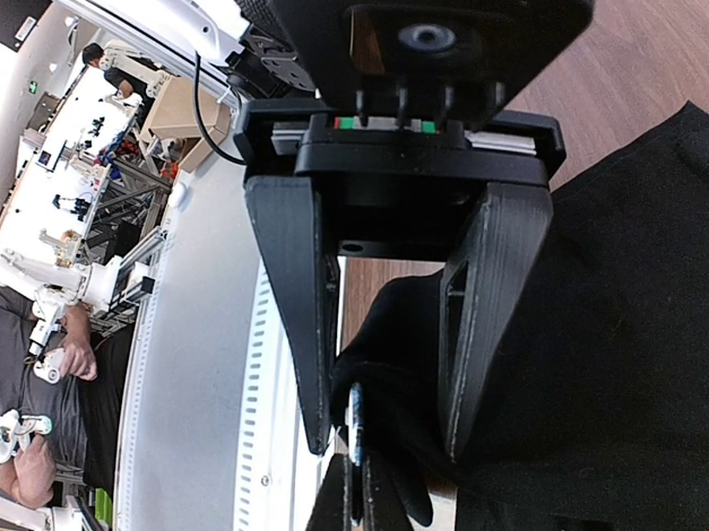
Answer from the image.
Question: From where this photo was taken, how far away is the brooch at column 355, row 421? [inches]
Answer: 3.9

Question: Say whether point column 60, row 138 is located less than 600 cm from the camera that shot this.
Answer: Yes

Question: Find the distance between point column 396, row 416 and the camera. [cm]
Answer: 11.3

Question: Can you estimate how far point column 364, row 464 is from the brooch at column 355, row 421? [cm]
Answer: 1.5

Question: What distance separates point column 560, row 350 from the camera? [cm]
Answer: 18.0

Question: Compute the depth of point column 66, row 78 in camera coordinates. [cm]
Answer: 289.0

